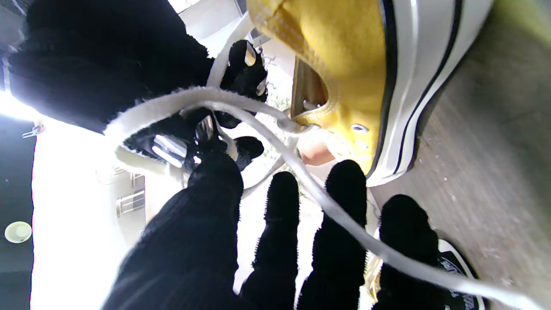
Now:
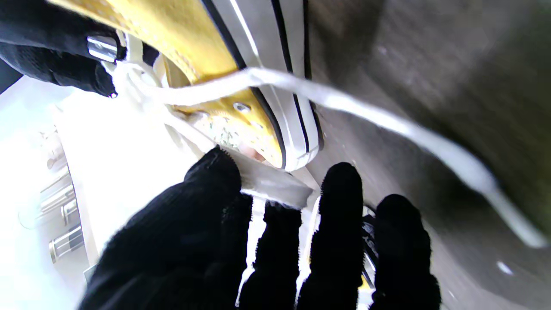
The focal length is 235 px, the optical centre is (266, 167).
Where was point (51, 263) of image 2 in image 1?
[115, 217]
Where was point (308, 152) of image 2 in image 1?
[394, 174]
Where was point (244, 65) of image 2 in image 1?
[389, 101]
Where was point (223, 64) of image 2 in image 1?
[369, 97]
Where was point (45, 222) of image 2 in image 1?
[116, 181]
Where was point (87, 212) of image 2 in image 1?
[151, 180]
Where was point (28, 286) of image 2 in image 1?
[94, 232]
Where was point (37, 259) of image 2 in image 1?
[105, 211]
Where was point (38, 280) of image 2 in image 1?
[102, 229]
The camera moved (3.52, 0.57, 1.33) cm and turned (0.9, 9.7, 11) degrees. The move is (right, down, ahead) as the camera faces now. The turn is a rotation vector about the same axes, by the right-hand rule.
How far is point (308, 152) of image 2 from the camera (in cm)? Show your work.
In image 1: (394, 174)
Lens distortion: small
Corrected for the turn = (394, 174) rotated by (-0.9, -9.7, -11) degrees = (346, 158)
Shift in x = 346 - 308 = 38 px
Pixels from centre = 346 - 266 = 80 px
Depth = (focal length * move right - pixels from centre * move ahead) / shift = (235 * 3.52 - 80 * 1.33) / 38 = (827.2 - 106.4) / 38 = 720.8 / 38 = 19.0 cm
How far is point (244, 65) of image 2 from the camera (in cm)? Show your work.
In image 1: (389, 101)
Lens distortion: small
Corrected for the turn = (389, 101) rotated by (-0.9, -9.7, -11) degrees = (329, 92)
Shift in x = 329 - 244 = 85 px
Pixels from centre = 329 - 266 = 63 px
Depth = (focal length * move right - pixels from centre * move ahead) / shift = (235 * 3.52 - 63 * 1.33) / 85 = (827.2 - 83.79) / 85 = 743.41 / 85 = 8.7 cm
